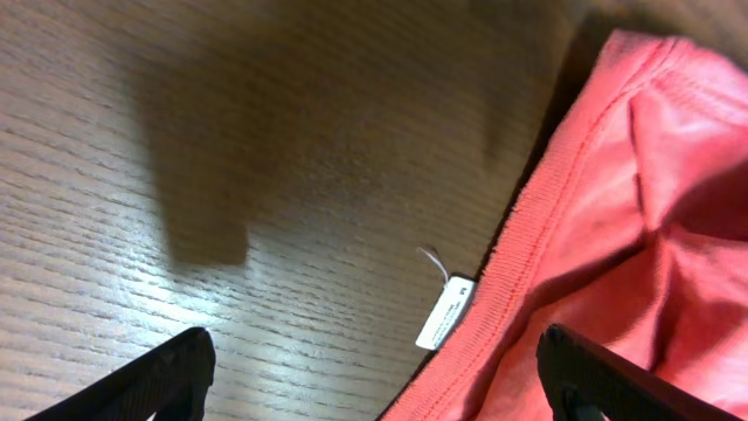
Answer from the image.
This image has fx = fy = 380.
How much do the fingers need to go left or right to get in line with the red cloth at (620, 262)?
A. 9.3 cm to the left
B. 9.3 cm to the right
B. 9.3 cm to the right
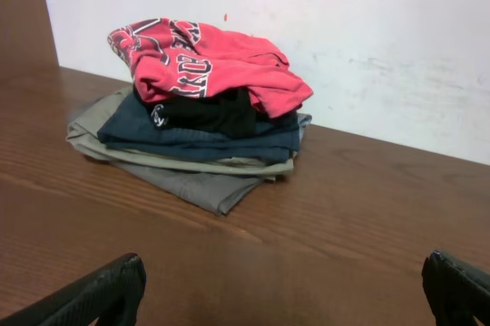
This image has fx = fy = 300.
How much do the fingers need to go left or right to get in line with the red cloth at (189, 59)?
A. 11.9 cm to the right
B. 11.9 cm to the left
B. 11.9 cm to the left
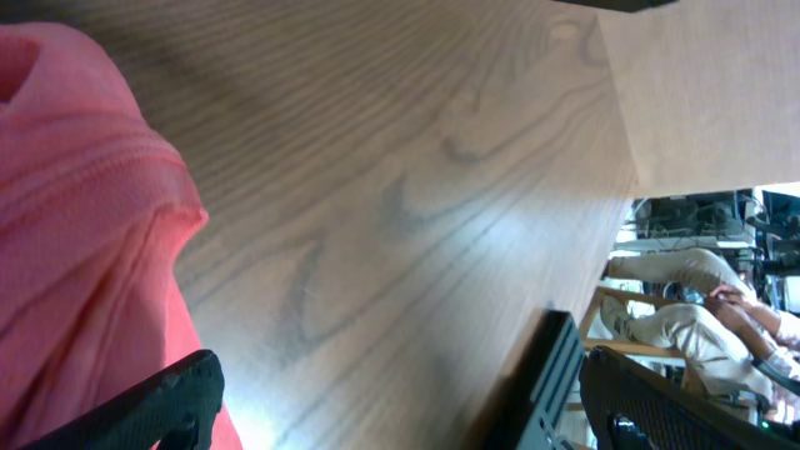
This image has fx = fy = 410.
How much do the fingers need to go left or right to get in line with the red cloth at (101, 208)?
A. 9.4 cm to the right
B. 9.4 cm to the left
B. 9.4 cm to the left
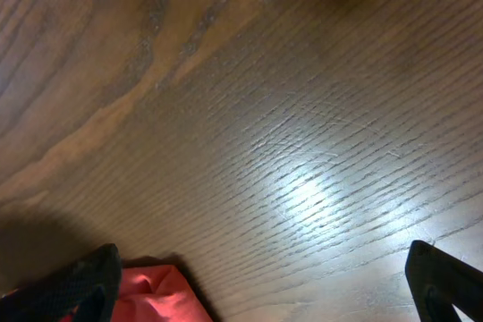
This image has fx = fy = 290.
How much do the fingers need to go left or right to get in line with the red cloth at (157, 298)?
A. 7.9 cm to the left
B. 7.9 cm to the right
A. 7.9 cm to the left
